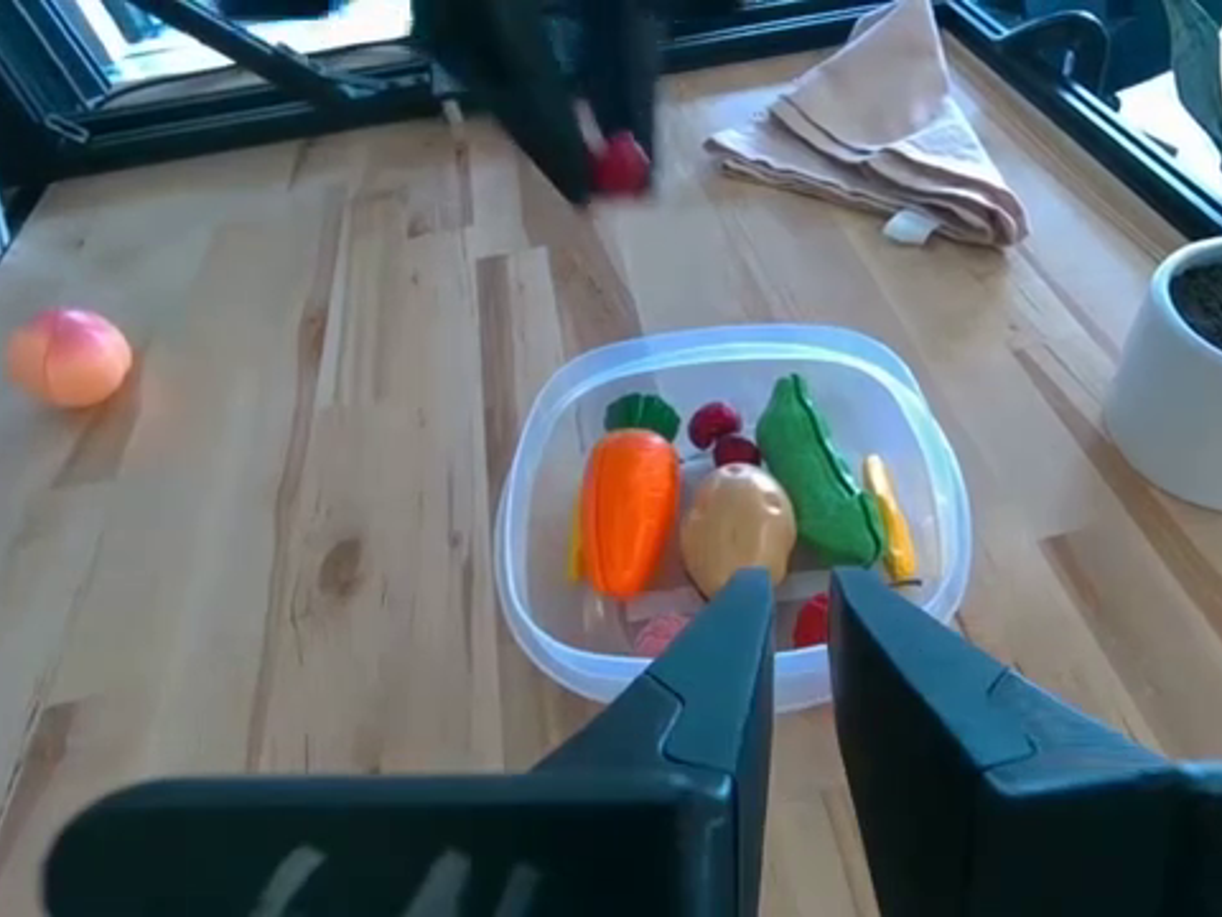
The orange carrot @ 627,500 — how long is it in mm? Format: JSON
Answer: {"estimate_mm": 77}
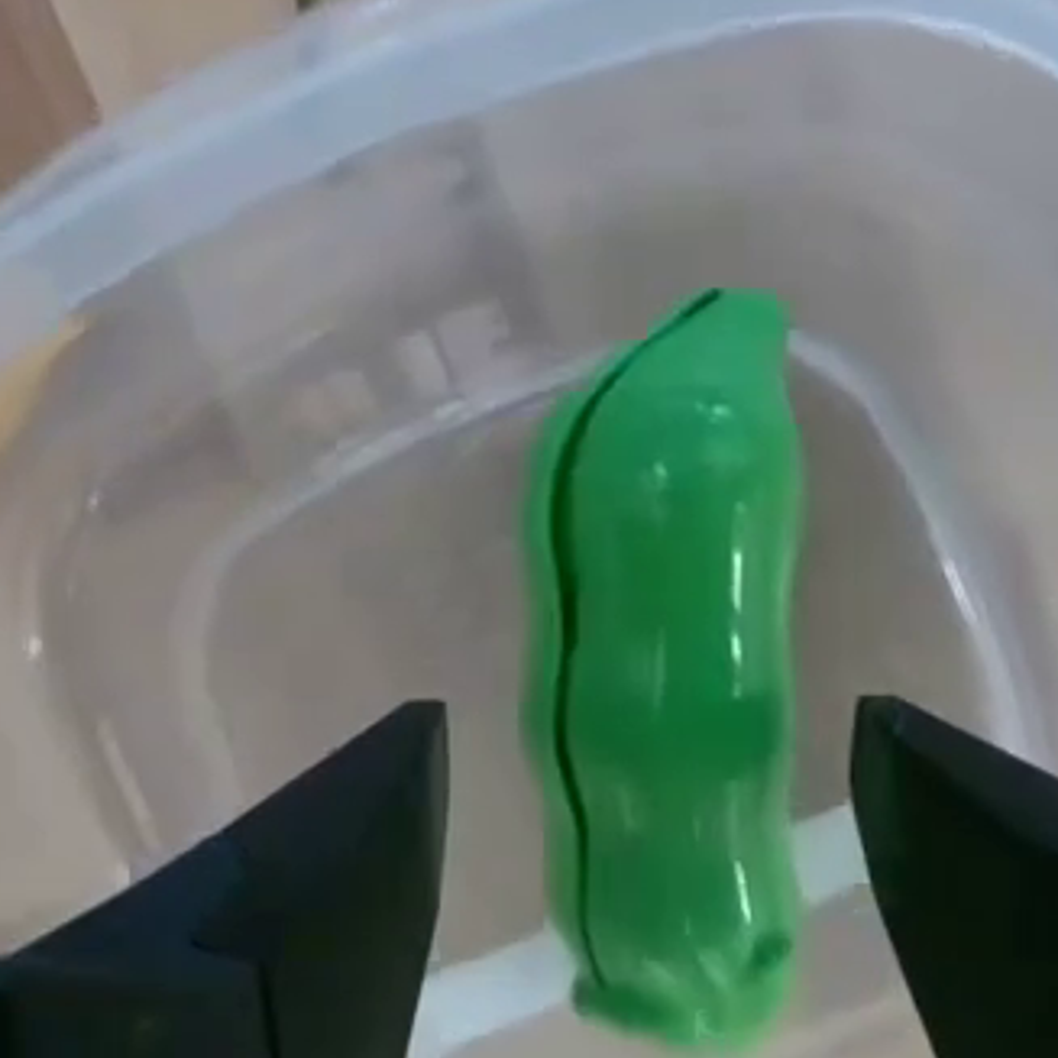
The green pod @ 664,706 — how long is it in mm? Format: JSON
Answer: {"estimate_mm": 78}
